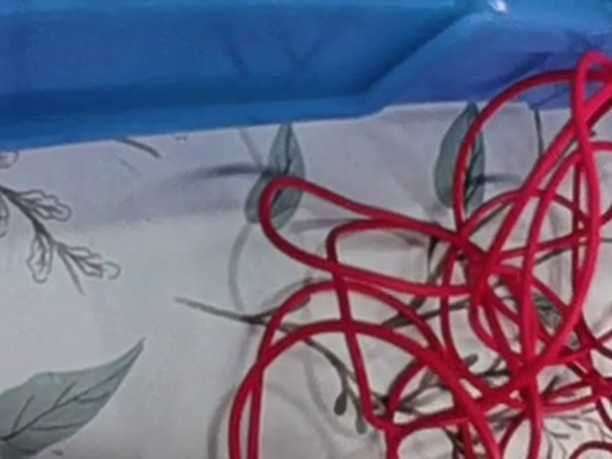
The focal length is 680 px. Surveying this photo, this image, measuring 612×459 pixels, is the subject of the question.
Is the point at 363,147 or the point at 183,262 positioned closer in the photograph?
the point at 183,262

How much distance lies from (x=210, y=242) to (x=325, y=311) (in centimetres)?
2.6

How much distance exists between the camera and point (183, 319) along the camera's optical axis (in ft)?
0.391

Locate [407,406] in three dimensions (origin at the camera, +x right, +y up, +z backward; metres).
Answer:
(0.020, -0.036, -0.131)

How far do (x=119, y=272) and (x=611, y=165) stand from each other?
0.428 ft

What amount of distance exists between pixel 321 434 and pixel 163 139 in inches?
2.49

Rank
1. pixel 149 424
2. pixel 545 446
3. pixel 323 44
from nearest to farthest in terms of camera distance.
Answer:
pixel 323 44, pixel 149 424, pixel 545 446

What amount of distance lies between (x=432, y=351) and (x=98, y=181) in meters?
0.073

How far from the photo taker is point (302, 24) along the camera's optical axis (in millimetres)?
82

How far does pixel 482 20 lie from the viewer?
0.281ft

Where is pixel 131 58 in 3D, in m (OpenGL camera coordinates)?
(-0.022, 0.021, -0.081)

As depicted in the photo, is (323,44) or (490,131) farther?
(490,131)

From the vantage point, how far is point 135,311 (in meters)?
0.116

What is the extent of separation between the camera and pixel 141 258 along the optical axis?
119 millimetres

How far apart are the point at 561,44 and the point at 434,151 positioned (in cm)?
5.4

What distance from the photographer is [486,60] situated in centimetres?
10.0

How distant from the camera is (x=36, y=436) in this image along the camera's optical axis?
0.105 metres

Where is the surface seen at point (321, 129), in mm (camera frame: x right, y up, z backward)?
(3, 21, -139)

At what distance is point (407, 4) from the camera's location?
0.270 ft

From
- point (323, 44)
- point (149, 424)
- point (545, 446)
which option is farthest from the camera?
point (545, 446)

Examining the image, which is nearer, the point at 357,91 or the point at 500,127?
the point at 357,91

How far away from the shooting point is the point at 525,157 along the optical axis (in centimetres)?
15.9

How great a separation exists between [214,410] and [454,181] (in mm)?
73
